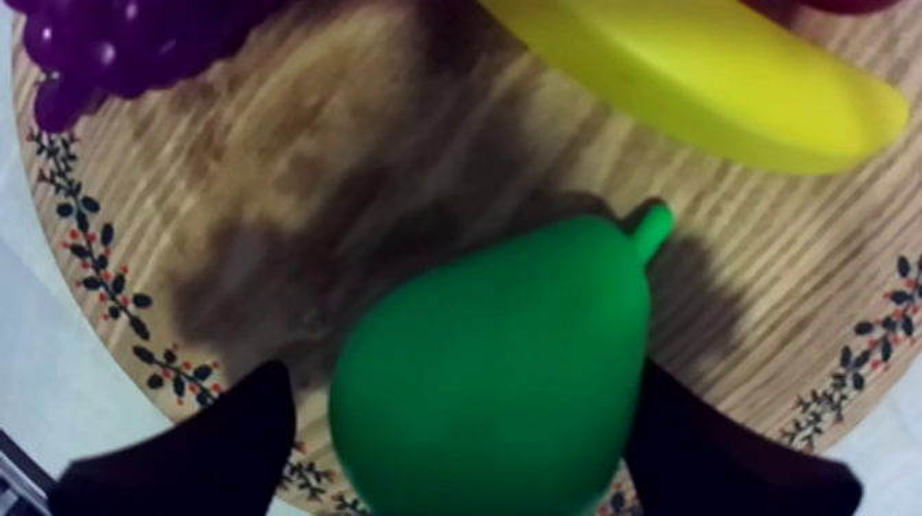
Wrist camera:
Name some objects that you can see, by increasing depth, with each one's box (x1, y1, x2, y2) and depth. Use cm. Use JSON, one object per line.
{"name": "purple toy grapes", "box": [5, 0, 287, 132], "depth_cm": 7.9}
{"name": "yellow toy banana", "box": [482, 0, 908, 174], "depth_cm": 8.2}
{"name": "green toy pear", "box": [329, 204, 672, 516], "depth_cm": 9.2}
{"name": "round wooden board", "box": [14, 1, 922, 515], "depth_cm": 13.1}

